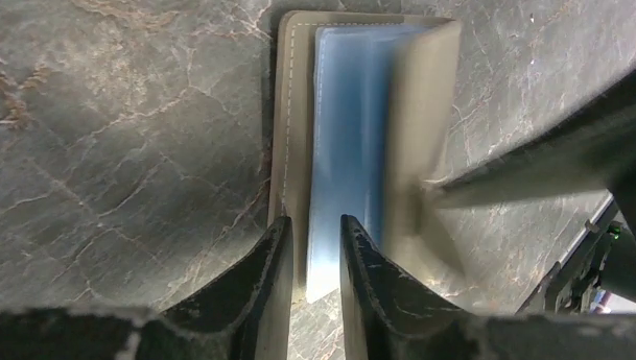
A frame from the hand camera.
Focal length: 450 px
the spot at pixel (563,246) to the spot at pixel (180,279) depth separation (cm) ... 23.6
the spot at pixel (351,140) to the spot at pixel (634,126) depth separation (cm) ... 3.6
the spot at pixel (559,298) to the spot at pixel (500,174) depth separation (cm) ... 23.1
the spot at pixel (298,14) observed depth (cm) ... 13.4
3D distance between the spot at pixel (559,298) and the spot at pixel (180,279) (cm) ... 34.8
